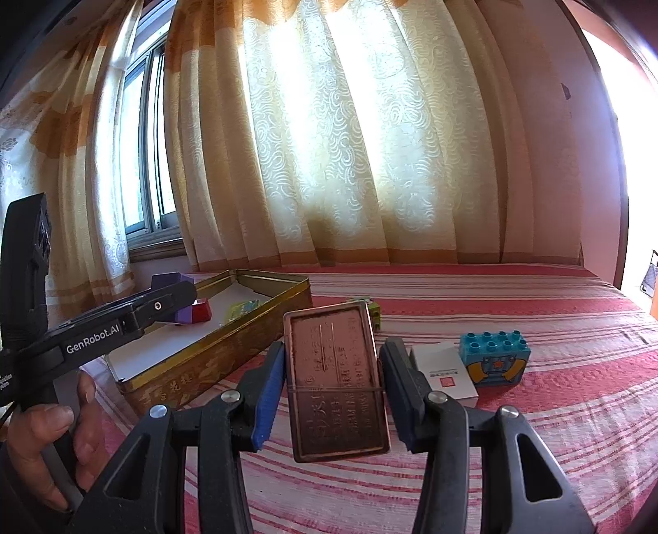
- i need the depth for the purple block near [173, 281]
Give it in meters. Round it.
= 0.16
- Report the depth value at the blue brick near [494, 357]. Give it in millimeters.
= 170
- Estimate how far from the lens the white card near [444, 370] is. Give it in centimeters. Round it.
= 18
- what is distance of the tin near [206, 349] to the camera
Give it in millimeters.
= 216
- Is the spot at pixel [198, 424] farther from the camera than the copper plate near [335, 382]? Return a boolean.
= False
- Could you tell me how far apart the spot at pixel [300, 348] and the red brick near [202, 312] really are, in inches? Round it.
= 12
